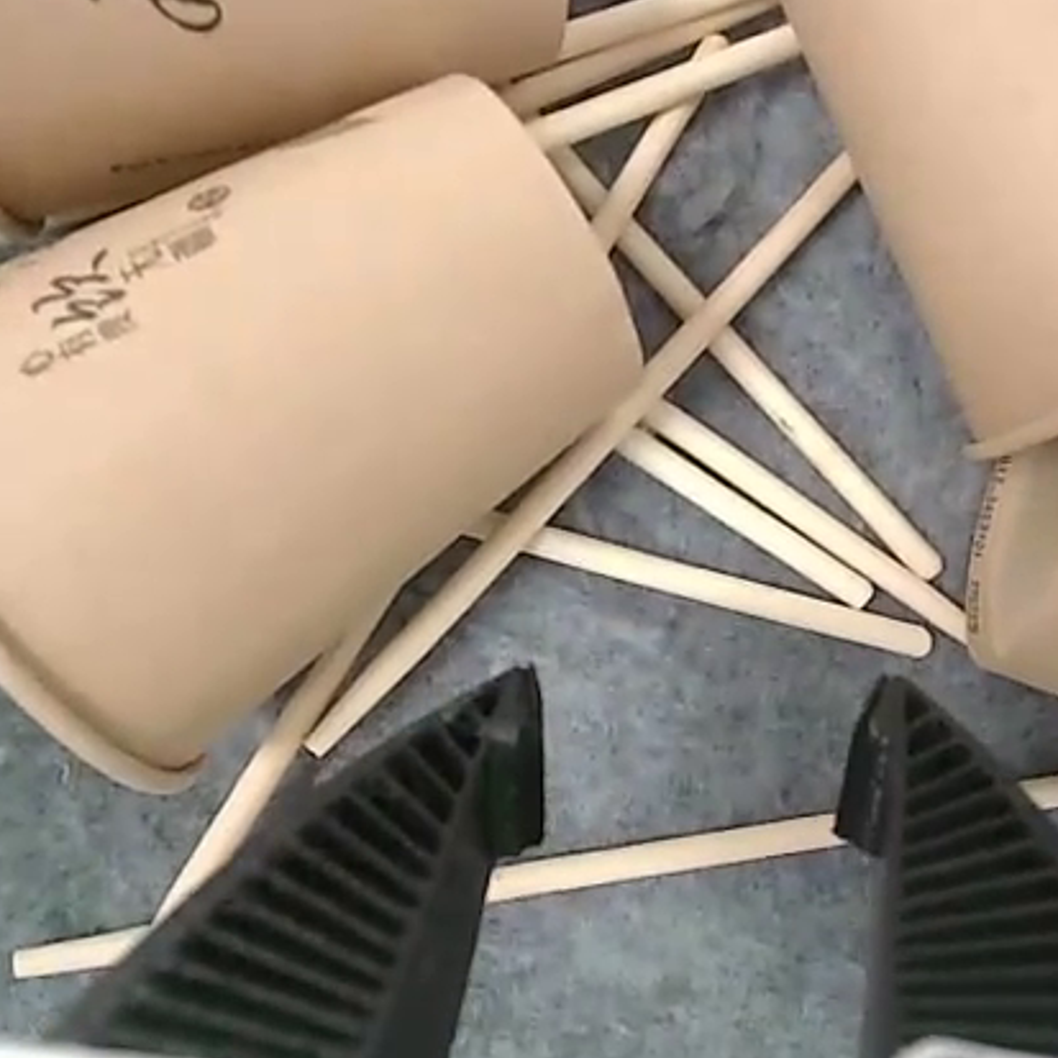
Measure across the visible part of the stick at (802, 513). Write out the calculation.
Physical size ≈ 6.8 cm
Endpoints: (653, 409), (965, 626)
Size in pixels = sqrt((965 - 653)^2 + (626 - 409)^2) = 380 px
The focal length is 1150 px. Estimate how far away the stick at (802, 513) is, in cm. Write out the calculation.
Distance from the camera = focal length * physical size / size in pixels = 1150 * 6.8 / 380 = 20.6 cm
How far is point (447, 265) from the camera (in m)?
0.146
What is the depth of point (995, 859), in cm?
10.1
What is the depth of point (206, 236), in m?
0.142
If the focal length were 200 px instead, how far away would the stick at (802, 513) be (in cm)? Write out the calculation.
Distance from the camera = focal length * physical size / size in pixels = 200 * 6.8 / 380 = 3.6 cm
